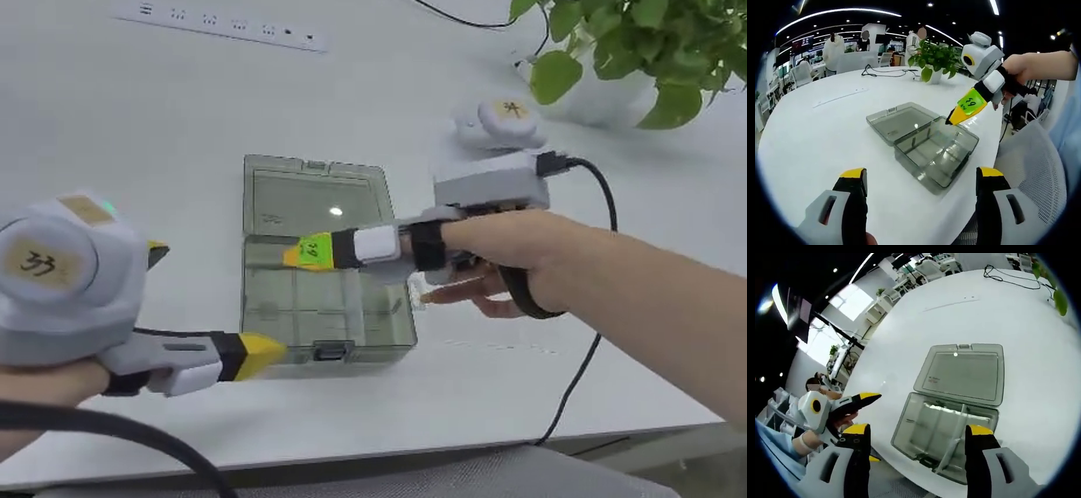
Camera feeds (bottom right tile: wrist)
> the open plastic box at x=902, y=424 further from lens than the point at x=950, y=318
(yes/no)
no
> the point at x=991, y=354 further from lens than the point at x=996, y=377
(yes/no)
yes
> the point at x=920, y=453 further from lens than the point at x=860, y=370
(yes/no)
no
